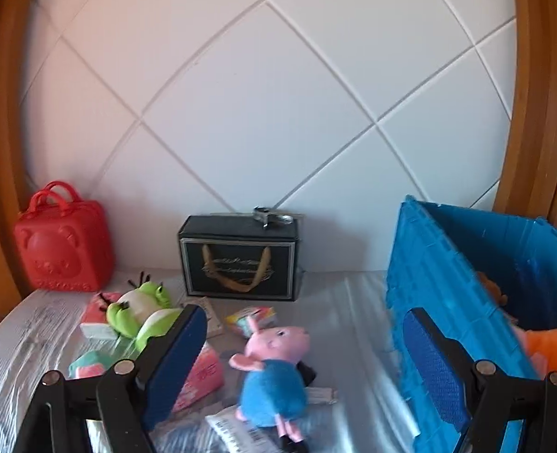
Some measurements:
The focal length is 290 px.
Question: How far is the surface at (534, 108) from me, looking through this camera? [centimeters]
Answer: 52.0 centimeters

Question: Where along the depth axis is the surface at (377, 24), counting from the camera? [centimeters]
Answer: 53.6 centimeters

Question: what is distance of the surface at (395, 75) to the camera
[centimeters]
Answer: 59.2 centimeters

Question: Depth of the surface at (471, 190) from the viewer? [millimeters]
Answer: 728 millimeters

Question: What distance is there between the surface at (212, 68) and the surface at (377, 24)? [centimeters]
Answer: 41.3 centimeters

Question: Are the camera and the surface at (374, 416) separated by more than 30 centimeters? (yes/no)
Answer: yes

